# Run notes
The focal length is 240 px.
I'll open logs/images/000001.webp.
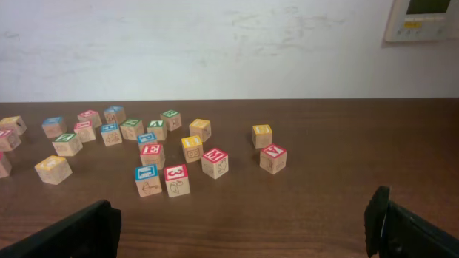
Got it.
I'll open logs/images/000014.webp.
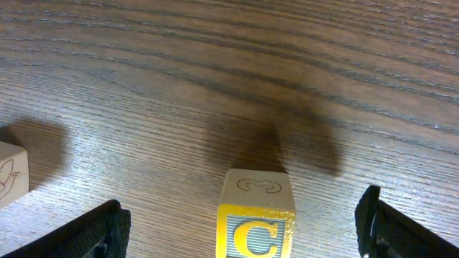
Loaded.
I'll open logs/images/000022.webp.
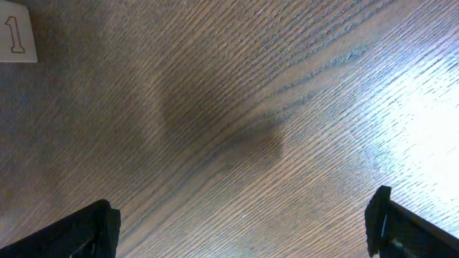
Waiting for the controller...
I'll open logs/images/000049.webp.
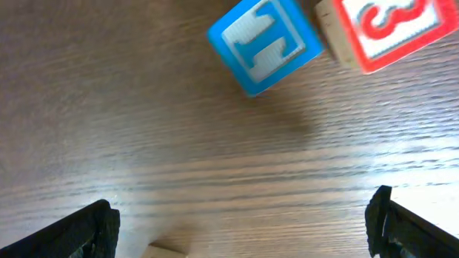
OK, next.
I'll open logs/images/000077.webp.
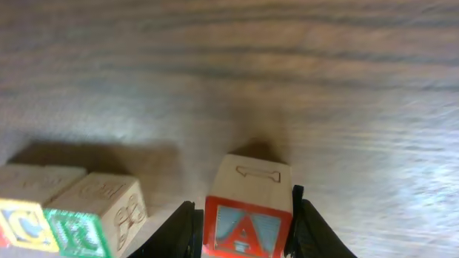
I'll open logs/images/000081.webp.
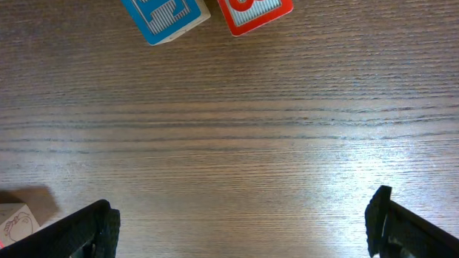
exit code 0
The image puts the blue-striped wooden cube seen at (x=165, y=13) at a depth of 4.4 inches.
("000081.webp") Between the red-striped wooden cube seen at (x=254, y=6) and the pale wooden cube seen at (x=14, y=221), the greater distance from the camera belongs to the pale wooden cube.
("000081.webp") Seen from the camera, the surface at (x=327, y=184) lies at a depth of 7.1 inches.
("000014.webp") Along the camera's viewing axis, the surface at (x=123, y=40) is 4.2 inches out.
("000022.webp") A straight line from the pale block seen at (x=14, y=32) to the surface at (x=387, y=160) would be 8.5 inches long.
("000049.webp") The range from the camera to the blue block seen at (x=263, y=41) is 3.4 inches.
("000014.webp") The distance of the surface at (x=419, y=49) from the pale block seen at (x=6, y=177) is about 7.9 inches.
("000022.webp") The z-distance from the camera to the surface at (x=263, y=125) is 5.5 inches.
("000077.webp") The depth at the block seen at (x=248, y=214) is 3.2 inches.
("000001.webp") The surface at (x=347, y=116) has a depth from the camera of 20.8 inches.
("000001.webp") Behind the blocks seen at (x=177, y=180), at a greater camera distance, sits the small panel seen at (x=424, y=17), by 7.3 inches.
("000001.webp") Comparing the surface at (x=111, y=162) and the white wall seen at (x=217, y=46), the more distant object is the white wall seen at (x=217, y=46).
